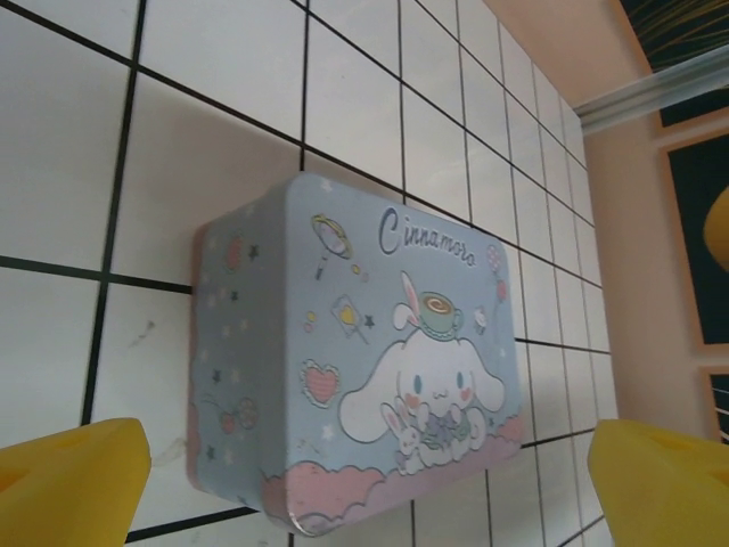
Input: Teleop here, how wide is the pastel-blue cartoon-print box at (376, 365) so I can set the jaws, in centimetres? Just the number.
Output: 12.7
